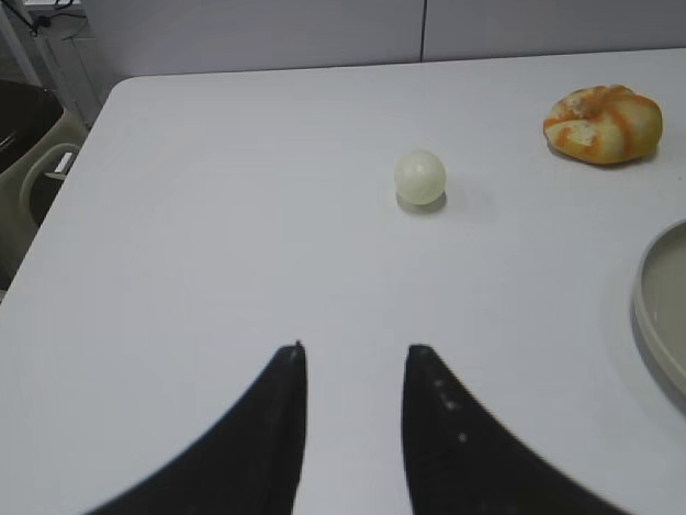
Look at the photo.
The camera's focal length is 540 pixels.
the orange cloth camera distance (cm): not in this picture
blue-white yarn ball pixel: not visible
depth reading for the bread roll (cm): 47.2
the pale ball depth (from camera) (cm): 43.8
